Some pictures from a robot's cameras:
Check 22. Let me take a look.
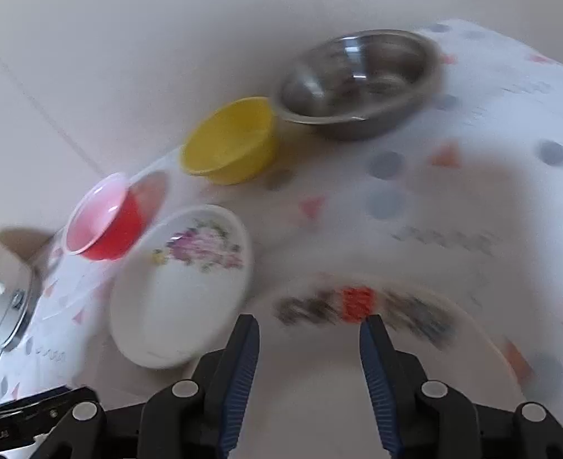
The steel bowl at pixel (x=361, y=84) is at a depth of 34.5 centimeters.
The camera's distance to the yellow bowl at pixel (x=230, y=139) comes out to 38.6 centimeters.
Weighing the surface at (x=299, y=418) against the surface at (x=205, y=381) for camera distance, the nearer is the surface at (x=205, y=381).
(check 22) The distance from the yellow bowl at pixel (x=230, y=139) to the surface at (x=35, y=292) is 38.1 centimeters.
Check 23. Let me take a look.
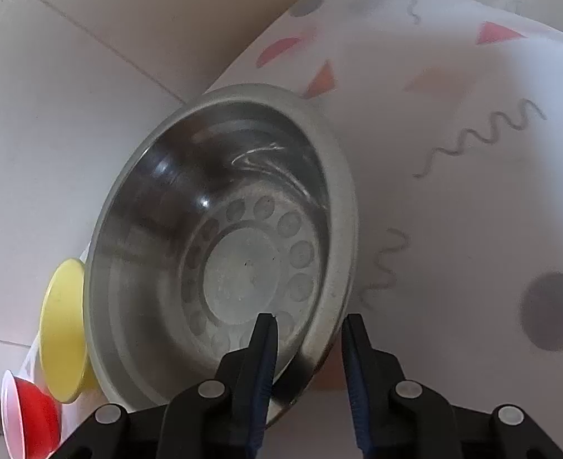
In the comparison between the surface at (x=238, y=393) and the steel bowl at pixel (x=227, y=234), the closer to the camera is the surface at (x=238, y=393).
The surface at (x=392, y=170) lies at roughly 14.9 centimeters from the camera.
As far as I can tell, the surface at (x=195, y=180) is 18.5 centimeters from the camera.
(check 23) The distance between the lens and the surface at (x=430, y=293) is 12.5 centimeters.
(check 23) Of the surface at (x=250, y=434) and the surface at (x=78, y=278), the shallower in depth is the surface at (x=250, y=434).
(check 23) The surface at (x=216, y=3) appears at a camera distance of 23.8 centimeters.
